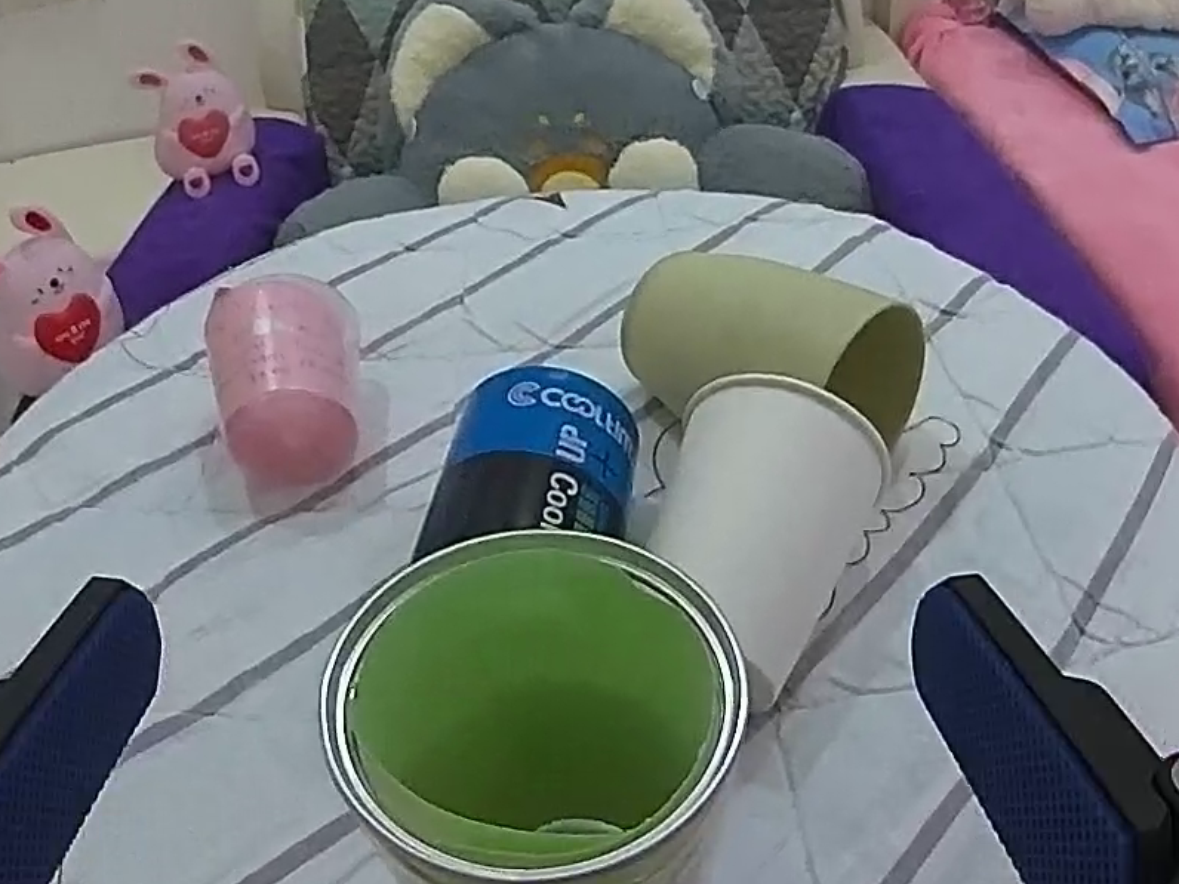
Q: If this image were mirrored top-to-bottom, would the white paper cup near [766, 518] then be to the left or right of the blue canister?
A: right
Q: Would the test x > width / 2 evaluate to true for the pink cup near [285, 385]?
A: no
Q: Using column numbers that increase to the right, is the column of the blue canister the bigger number compared with the olive cup near [773, 341]?
A: no
Q: If this shot were printed on clear film and looked at from the back, would the pink cup near [285, 385] appear on the left or right of the white paper cup near [766, 518]?
A: right
Q: In a left-right mirrored copy of this photo, which side shows the olive cup near [773, 341], right or left?
A: left
